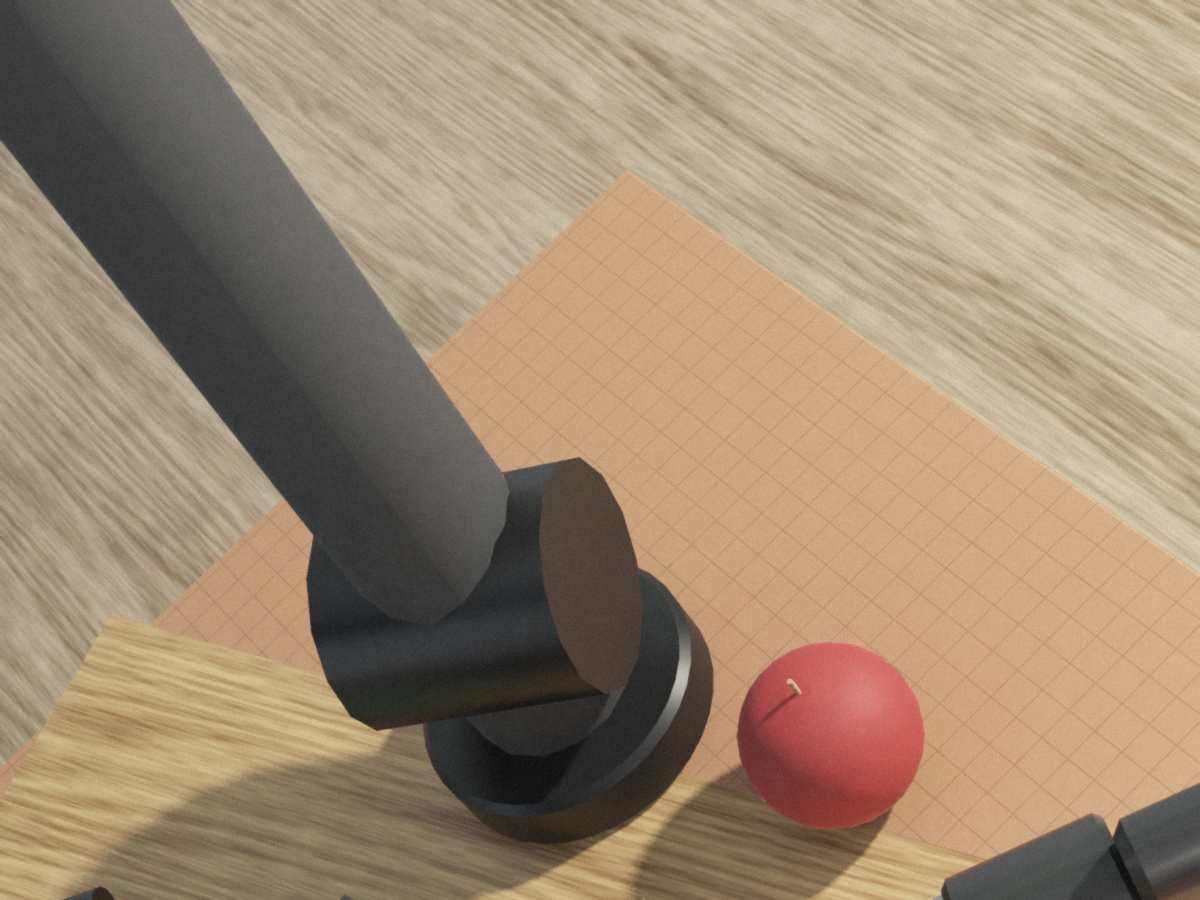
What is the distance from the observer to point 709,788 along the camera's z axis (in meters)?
1.335

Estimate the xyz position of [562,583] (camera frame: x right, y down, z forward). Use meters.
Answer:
(-0.016, 0.058, 1.257)

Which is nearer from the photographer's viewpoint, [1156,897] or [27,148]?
[1156,897]

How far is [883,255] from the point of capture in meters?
2.314

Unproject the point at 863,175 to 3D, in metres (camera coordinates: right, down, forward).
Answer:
(0.215, -0.224, 2.373)

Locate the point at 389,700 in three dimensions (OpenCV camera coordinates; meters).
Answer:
(-0.093, 0.111, 1.290)

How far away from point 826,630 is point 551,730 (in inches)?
5.46

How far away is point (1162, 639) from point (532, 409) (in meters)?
0.388

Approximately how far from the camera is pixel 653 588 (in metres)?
1.370

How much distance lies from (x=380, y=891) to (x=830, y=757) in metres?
0.263

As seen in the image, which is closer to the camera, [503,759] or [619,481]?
[503,759]

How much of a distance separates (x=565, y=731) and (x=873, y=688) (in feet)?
0.520

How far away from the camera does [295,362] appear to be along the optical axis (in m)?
1.149

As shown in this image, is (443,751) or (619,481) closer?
(443,751)

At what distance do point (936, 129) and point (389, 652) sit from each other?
47.43 inches

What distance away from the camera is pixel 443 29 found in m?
2.712

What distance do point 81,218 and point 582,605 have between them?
0.987 feet

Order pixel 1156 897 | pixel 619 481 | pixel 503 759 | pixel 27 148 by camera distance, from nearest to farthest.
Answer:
pixel 1156 897
pixel 27 148
pixel 503 759
pixel 619 481

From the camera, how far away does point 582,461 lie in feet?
4.266

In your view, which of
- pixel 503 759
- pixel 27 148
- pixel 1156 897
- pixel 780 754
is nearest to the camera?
pixel 1156 897

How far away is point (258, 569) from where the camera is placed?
5.057 ft

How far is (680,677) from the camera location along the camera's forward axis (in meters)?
1.336

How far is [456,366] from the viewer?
156.4 centimetres
